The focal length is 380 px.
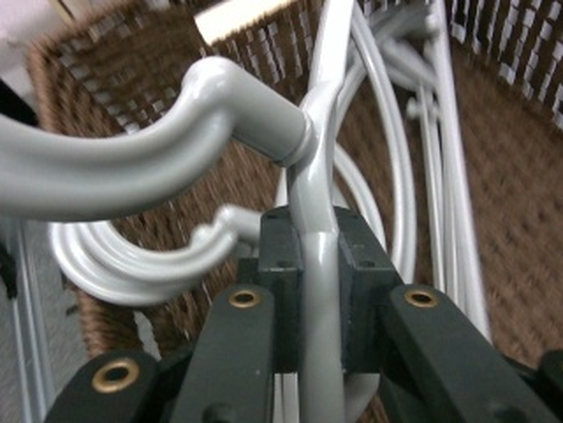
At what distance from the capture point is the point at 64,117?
0.648ft

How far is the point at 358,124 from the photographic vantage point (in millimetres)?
276

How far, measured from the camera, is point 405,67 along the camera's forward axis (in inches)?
9.42

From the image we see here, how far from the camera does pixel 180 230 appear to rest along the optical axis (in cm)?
26.7

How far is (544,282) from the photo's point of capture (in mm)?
206

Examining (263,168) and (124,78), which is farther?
(263,168)

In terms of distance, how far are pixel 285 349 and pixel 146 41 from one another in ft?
0.694

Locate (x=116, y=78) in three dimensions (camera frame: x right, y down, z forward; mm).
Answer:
(-102, -82, 234)

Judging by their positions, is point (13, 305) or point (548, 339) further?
point (13, 305)

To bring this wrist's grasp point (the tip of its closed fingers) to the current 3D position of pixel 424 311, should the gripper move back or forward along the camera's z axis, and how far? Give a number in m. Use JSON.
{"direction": "back", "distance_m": 0.045}

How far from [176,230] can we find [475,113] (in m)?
0.219

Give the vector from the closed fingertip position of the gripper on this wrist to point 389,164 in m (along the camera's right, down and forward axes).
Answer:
(0.064, -0.039, 0.142)

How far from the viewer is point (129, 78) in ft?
0.781

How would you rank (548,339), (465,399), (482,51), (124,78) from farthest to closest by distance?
(482,51), (124,78), (548,339), (465,399)

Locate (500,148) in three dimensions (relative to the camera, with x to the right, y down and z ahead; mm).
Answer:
(139, -40, 243)

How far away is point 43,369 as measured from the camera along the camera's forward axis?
1.003 meters

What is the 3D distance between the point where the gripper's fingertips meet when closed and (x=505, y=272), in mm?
155

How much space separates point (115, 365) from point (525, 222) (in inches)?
9.17

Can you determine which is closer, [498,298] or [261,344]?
[261,344]

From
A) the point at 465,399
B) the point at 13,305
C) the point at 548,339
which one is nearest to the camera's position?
the point at 465,399

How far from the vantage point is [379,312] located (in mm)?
78

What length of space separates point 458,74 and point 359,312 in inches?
9.91

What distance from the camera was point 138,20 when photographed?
21.5 cm

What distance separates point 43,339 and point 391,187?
1.138 meters

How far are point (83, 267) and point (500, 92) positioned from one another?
27.2cm

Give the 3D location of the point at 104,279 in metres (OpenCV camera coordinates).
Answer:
(-0.055, 0.021, 0.118)

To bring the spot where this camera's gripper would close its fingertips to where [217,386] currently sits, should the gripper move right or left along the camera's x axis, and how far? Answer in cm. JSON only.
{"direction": "left", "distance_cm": 1.7}
